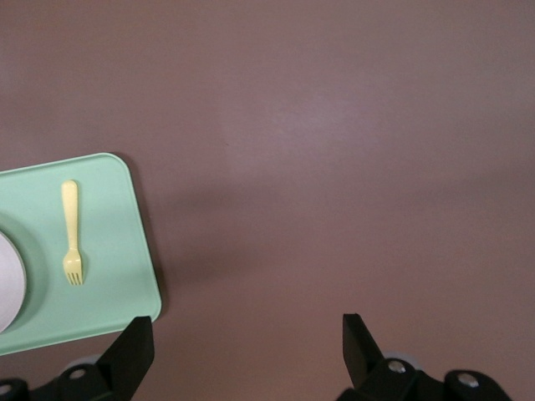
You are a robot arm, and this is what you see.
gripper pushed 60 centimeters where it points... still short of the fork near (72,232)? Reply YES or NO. NO.
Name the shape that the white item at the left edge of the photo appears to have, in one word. Round
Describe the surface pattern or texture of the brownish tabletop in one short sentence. It is plain and smooth, with a soft sheen.
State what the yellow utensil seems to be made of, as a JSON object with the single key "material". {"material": "plastic"}
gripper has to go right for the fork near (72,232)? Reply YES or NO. NO.
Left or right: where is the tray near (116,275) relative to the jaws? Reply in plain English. Going by the photo, left.
